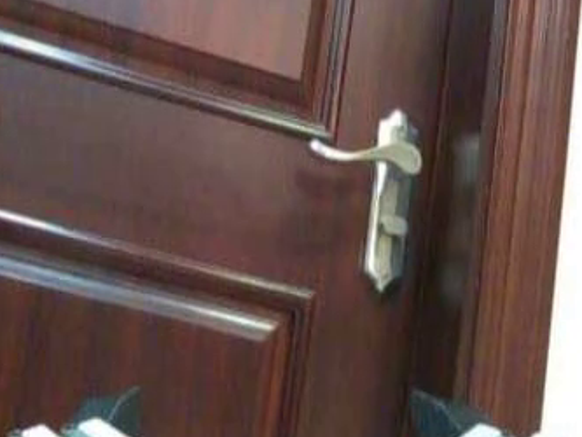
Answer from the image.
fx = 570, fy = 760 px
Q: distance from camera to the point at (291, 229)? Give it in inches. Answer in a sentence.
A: From the lens, the point at (291, 229) is about 24.1 in away.
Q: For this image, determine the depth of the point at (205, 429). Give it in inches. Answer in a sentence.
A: The point at (205, 429) appears at a camera distance of 22.9 in.
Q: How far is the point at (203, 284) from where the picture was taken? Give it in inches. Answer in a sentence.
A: The camera sees the point at (203, 284) at a depth of 23.2 in.
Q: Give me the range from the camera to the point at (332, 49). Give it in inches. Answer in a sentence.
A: The point at (332, 49) appears at a camera distance of 25.0 in.
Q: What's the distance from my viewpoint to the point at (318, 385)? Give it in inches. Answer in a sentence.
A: The distance from the camera to the point at (318, 385) is 23.9 in.
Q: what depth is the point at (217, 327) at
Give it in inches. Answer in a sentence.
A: The distance from the camera to the point at (217, 327) comes out to 23.2 in.
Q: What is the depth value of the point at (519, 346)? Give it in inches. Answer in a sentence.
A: The distance from the camera to the point at (519, 346) is 20.6 in.
